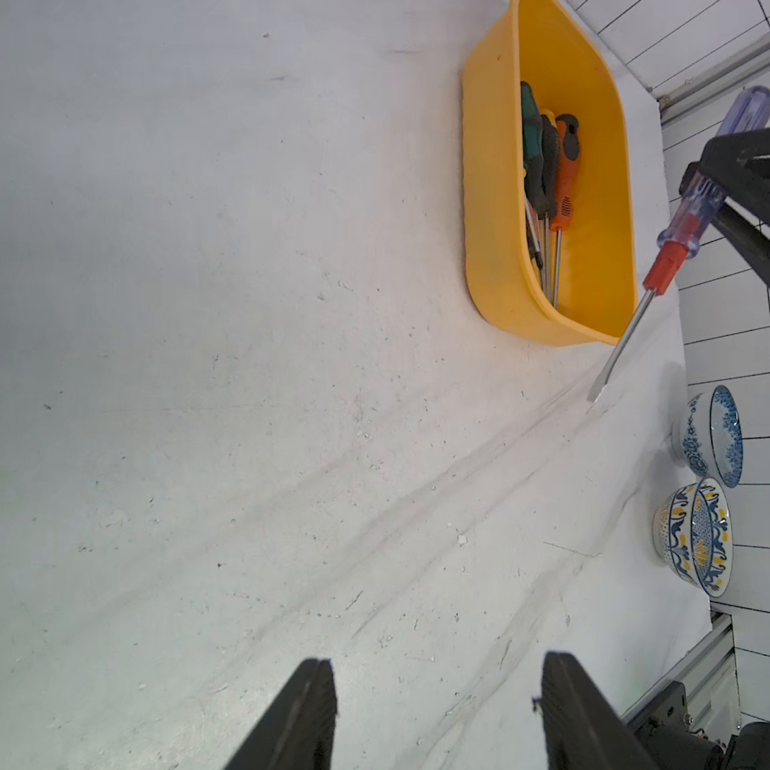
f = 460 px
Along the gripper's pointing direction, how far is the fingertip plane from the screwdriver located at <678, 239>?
0.157 metres

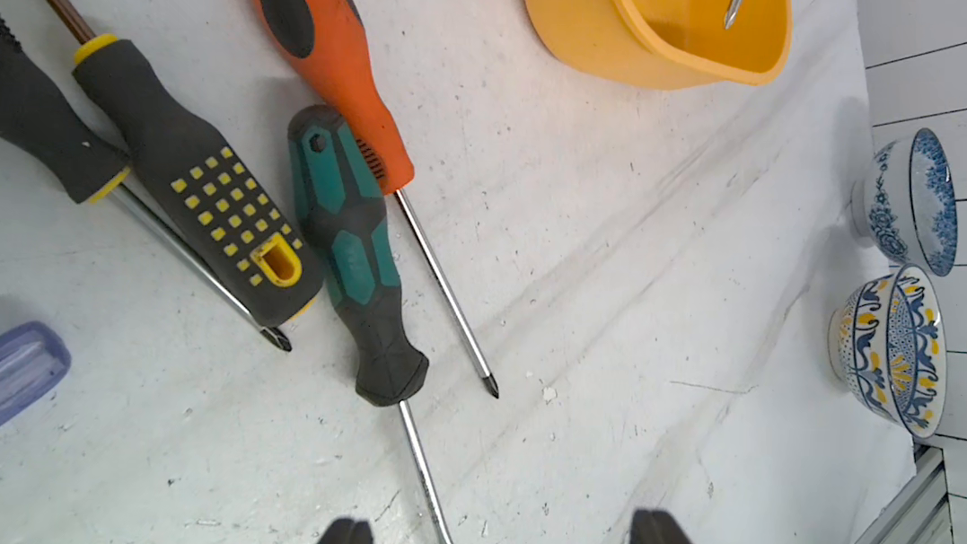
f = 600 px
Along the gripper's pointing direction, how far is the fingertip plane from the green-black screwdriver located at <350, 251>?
0.109 metres

